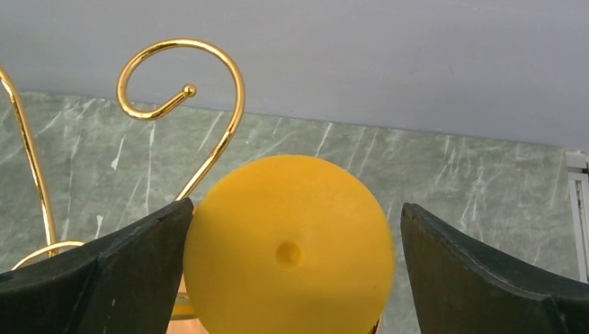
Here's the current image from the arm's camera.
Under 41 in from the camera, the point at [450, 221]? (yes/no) yes
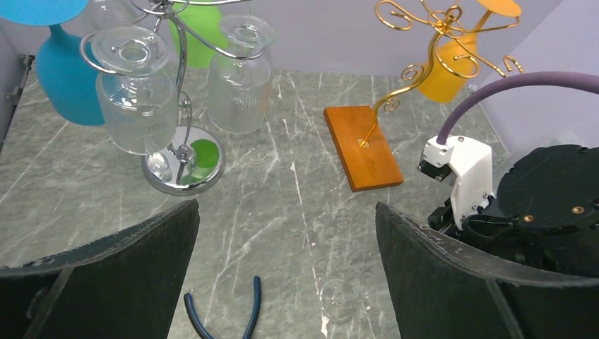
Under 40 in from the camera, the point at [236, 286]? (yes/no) yes
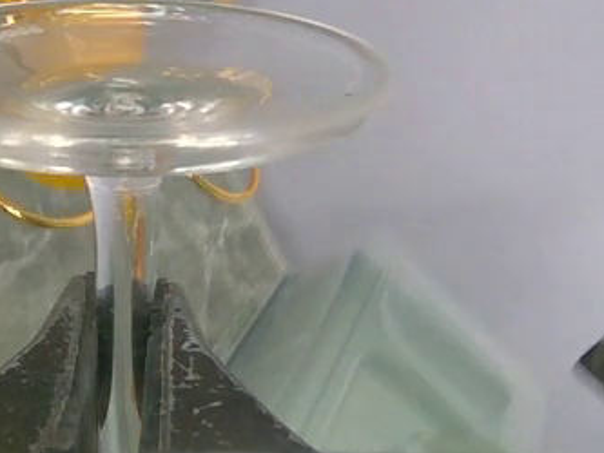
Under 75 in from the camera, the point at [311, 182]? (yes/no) yes
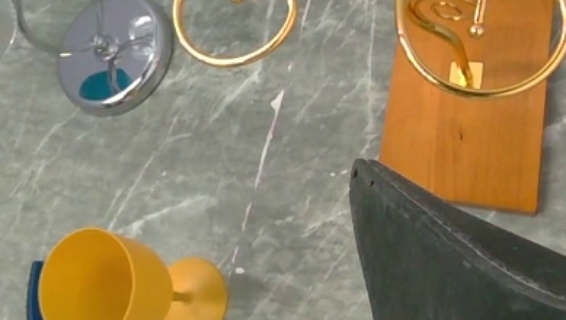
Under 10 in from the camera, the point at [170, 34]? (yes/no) no
